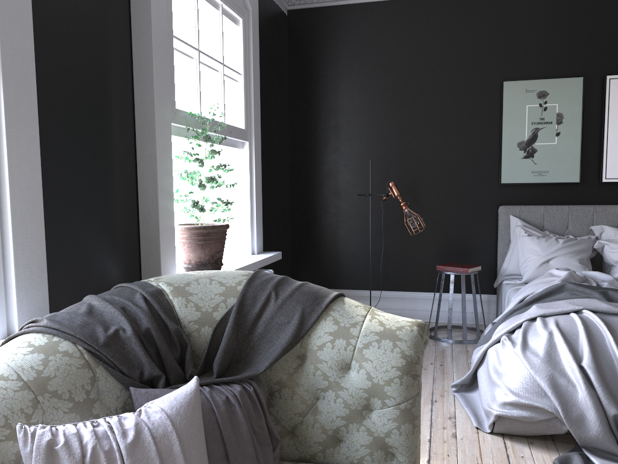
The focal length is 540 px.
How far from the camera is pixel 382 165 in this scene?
5991 millimetres

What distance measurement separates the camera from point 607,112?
5.35 metres

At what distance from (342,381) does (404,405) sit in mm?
247

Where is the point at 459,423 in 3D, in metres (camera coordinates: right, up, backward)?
(0.95, -1.14, -3.37)

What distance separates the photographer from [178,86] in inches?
136

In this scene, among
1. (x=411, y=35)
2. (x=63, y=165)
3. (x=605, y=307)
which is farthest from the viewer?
(x=411, y=35)

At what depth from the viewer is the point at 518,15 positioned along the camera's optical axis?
5510 millimetres

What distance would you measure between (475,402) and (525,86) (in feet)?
11.4

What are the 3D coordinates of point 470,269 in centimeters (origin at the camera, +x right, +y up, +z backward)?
(156, -26, -516)

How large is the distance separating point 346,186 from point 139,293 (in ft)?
14.2

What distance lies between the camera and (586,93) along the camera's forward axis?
5.42m

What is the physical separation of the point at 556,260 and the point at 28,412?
4.63 m

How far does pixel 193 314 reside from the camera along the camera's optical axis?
203cm

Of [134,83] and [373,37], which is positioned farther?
[373,37]

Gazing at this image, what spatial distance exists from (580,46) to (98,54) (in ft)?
15.6

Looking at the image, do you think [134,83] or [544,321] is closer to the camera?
[134,83]

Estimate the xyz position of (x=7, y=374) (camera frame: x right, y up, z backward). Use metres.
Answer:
(-0.85, -0.37, -1.51)

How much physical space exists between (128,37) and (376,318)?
216 centimetres

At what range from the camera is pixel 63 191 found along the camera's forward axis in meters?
2.55

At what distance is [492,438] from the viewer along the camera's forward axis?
10.4ft

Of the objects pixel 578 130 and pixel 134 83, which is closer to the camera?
pixel 134 83

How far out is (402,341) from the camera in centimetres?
205

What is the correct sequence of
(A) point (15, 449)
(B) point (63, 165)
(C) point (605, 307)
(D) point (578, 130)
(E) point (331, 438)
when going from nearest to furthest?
(A) point (15, 449) → (E) point (331, 438) → (B) point (63, 165) → (C) point (605, 307) → (D) point (578, 130)
